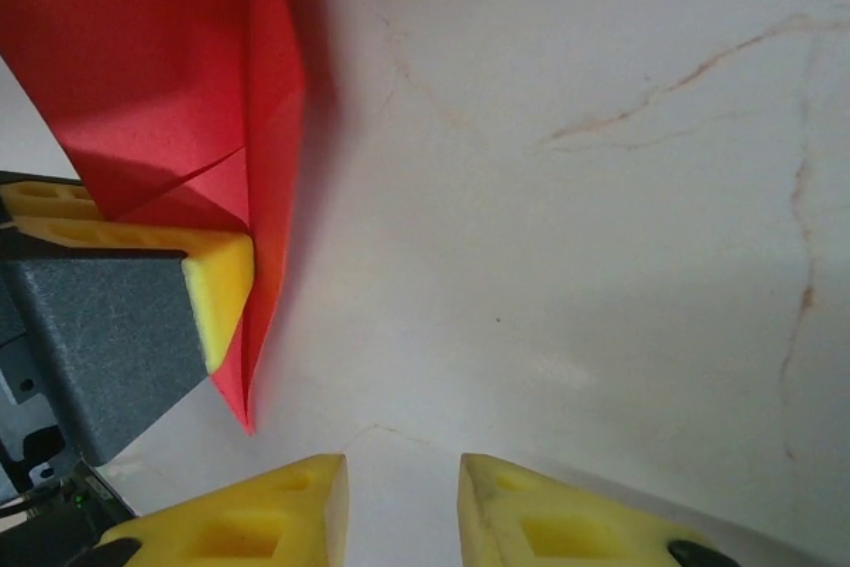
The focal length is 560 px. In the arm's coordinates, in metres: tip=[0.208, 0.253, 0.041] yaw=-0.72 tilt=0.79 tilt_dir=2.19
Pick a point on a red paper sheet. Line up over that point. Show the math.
Red paper sheet: pixel (152, 54)
Spot straight below the gripper: (510, 412)
Gap right in the image ≈ -0.081 m
Gap up in the image ≈ 0.073 m
Image right, in the arm's axes = (cos(yaw), sin(yaw)) = (cos(-0.72), sin(-0.72)) = (0.752, -0.659)
Image up, in the arm's axes = (-sin(yaw), cos(yaw)) = (0.659, 0.752)
Move = gap right × image right + gap up × image up = -0.081 × (0.752, -0.659) + 0.073 × (0.659, 0.752) = (-0.013, 0.108) m
Goal = tip + move = (0.208, 0.253) + (-0.013, 0.108) = (0.195, 0.361) m
Length of the move = √((-0.013)² + 0.108²) = 0.109 m
Lined up before moving (within 0.02 m)? 0.109 ≥ 0.02, so no
